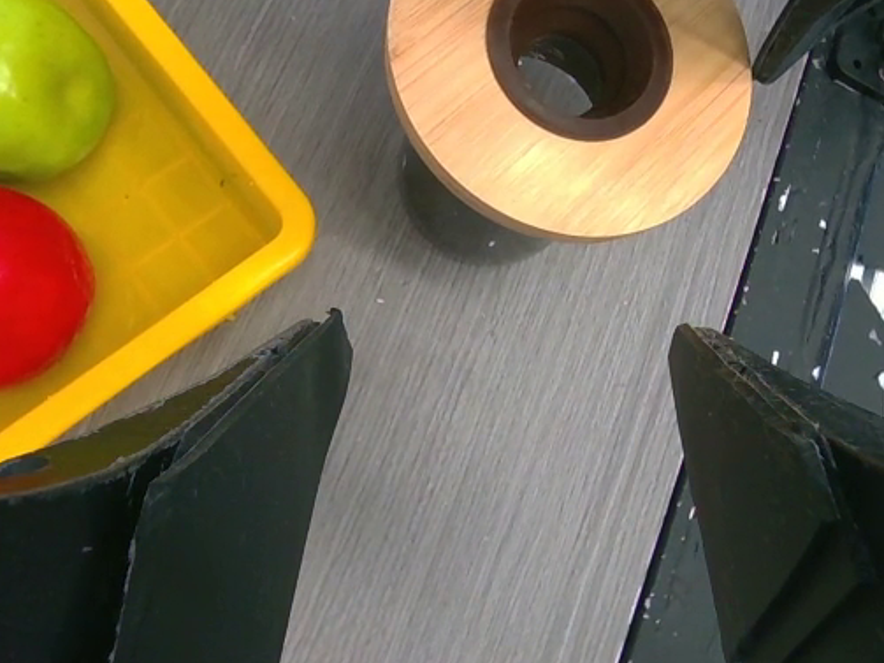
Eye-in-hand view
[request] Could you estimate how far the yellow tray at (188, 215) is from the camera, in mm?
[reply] about 306 mm
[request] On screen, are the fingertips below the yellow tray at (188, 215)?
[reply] yes
